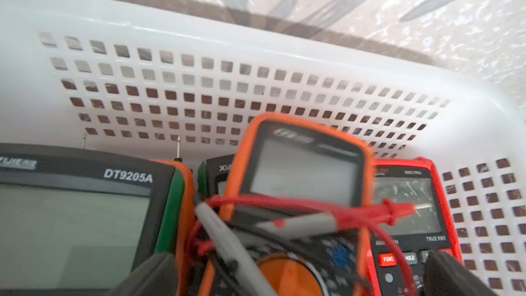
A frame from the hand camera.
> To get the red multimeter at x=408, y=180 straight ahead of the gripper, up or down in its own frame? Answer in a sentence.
To aim directly at the red multimeter at x=408, y=180, the end effector must shift, in its own frame, down.
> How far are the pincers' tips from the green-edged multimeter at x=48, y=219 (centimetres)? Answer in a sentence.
Right now, the green-edged multimeter at x=48, y=219 is 10.4 cm from the gripper tips.
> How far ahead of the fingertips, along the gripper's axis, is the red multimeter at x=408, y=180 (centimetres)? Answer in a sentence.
The forward offset of the red multimeter at x=408, y=180 from the gripper's fingertips along the gripper's axis is 9.3 cm.
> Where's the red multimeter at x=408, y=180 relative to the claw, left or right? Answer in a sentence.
Relative to the gripper, the red multimeter at x=408, y=180 is on the right.
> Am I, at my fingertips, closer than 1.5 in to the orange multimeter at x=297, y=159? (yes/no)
No.
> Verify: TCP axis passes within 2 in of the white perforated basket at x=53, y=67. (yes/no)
No.
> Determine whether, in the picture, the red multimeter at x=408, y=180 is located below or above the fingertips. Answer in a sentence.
In the picture, the red multimeter at x=408, y=180 is above the fingertips.
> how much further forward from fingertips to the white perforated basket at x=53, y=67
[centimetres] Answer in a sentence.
To be level with the white perforated basket at x=53, y=67, the gripper must still advance 7.0 cm.
